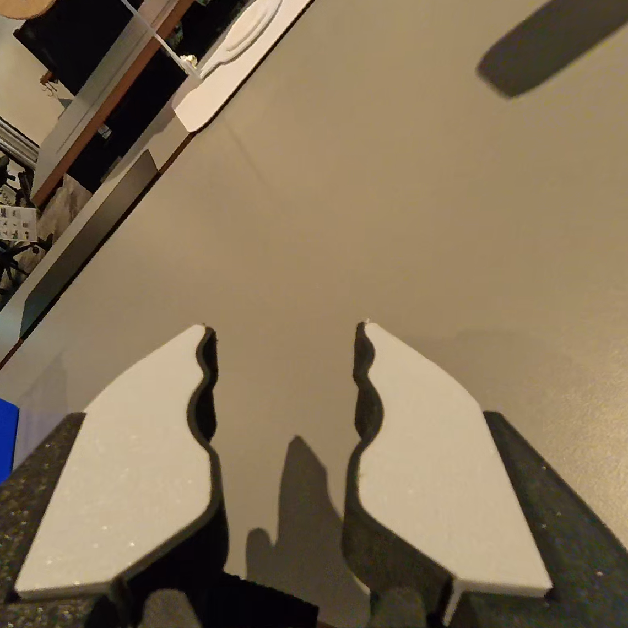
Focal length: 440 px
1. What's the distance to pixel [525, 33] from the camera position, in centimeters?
22.5 centimeters
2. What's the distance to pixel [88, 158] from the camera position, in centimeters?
162.2 centimeters
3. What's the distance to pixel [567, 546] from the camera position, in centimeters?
6.7 centimeters
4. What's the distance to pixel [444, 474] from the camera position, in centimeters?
7.9 centimeters
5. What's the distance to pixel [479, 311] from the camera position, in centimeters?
16.1 centimeters
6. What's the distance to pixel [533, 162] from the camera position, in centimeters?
18.3 centimeters
